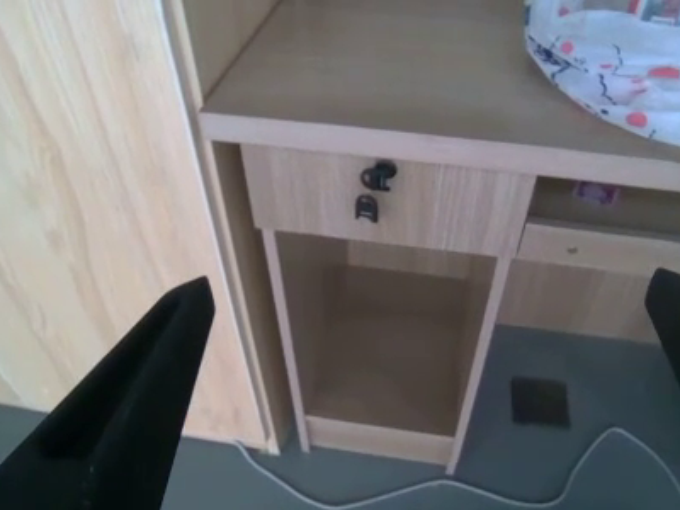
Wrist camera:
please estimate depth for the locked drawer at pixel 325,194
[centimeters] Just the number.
57.7

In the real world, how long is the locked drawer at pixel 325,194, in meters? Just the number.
0.283

